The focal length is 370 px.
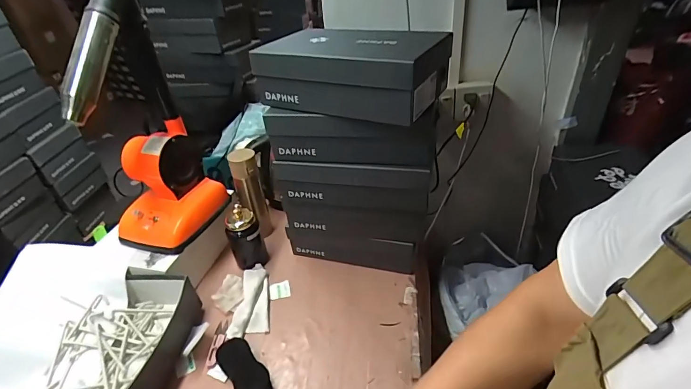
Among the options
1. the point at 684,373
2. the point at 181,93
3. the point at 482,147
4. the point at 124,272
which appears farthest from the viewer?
the point at 181,93

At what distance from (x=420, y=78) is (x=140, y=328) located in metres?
0.72

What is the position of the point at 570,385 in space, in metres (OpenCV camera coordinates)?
(0.156, 0.132, 0.259)

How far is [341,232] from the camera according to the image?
2.643ft

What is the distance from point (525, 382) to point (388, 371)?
32.8cm

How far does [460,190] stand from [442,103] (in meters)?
0.23

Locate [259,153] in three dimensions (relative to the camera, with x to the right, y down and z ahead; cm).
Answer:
(-22.8, -10.9, 99.0)

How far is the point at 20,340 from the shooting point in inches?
26.09

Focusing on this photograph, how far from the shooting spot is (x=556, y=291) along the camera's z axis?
1.217ft

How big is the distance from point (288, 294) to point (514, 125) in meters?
0.69

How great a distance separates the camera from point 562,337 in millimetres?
358

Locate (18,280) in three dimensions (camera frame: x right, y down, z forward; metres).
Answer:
(-0.645, 0.170, 0.729)

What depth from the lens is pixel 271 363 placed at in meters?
0.69

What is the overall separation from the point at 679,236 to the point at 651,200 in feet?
0.13

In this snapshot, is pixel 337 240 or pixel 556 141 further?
pixel 556 141

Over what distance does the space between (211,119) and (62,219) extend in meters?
0.46

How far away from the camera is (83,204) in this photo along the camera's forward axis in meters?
1.02

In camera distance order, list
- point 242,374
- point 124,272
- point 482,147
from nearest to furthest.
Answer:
point 242,374 < point 124,272 < point 482,147

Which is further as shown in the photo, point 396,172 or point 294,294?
point 294,294

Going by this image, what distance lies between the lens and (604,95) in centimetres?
87.3

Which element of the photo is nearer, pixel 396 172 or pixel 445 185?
pixel 396 172

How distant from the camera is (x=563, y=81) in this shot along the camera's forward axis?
0.88 meters

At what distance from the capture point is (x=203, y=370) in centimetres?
69.1
